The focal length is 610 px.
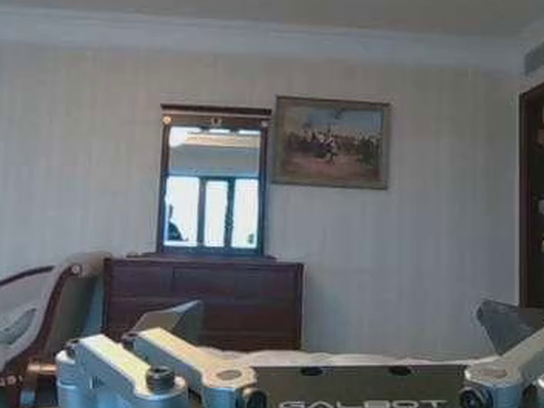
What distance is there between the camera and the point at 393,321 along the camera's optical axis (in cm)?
407.2

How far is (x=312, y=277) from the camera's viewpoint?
4.070 m

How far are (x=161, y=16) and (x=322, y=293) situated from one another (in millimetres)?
2162

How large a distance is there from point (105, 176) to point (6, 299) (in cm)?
96.2

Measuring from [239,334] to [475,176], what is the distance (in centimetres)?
195.5

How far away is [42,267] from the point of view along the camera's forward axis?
3.999 meters

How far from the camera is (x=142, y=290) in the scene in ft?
11.664

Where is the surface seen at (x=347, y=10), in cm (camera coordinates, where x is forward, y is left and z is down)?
(379.4, -48.1, -124.2)

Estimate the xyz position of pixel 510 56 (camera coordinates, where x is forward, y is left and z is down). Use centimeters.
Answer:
(421.0, -171.6, -106.5)

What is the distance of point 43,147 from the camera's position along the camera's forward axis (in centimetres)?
405.0

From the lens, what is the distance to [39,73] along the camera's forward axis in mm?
4074

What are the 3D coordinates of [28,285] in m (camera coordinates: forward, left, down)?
(3.898, 1.514, 0.505)

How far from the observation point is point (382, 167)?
413.0 centimetres

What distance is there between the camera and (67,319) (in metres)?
3.500

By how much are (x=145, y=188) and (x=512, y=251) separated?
253.6 centimetres

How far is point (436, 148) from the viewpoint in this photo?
13.636 ft

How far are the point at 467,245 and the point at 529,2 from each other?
163.9 centimetres

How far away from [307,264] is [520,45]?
84.79 inches
